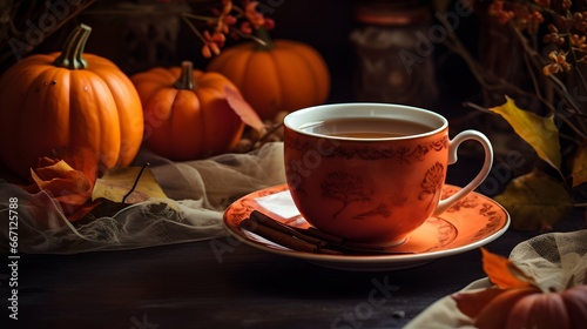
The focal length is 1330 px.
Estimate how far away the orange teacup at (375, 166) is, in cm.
80.0
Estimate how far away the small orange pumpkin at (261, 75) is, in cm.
109.6
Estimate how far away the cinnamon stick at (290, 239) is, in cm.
81.2
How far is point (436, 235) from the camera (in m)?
0.829
